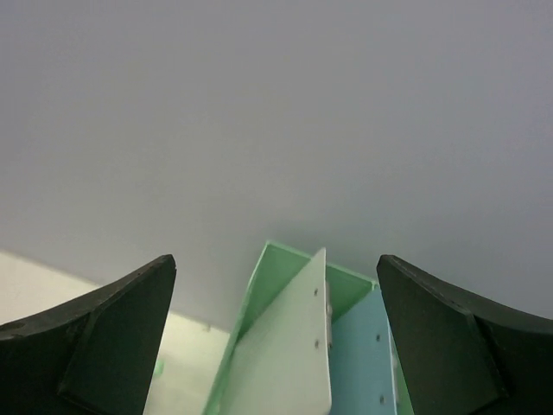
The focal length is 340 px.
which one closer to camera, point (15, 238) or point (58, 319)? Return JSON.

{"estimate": "point (58, 319)"}

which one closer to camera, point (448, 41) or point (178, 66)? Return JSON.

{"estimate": "point (448, 41)"}

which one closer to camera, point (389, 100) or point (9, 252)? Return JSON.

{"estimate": "point (389, 100)"}

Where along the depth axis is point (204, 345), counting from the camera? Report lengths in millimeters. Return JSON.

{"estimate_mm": 627}

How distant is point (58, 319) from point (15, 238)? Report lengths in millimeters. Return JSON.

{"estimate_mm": 715}

